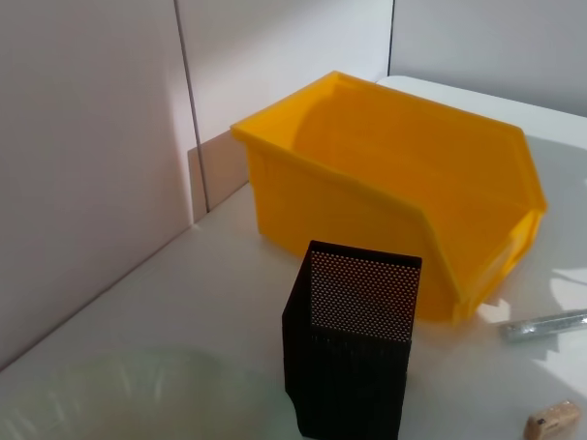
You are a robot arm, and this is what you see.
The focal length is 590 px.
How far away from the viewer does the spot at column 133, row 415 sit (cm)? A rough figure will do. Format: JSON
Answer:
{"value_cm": 38}
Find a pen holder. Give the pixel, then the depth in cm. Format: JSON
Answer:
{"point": [351, 349], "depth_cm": 33}
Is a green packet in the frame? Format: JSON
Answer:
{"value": false}
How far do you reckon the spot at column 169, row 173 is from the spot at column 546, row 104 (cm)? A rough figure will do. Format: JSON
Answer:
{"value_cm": 50}
